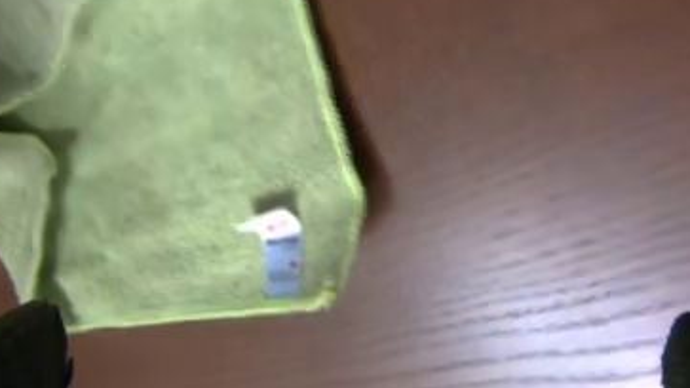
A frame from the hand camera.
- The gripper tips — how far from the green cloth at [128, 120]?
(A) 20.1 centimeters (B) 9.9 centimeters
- A
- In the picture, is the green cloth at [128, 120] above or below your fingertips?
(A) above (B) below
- A
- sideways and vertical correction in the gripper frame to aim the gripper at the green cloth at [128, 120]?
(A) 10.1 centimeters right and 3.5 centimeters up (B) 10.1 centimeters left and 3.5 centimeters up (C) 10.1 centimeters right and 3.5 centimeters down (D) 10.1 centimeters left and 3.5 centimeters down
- D
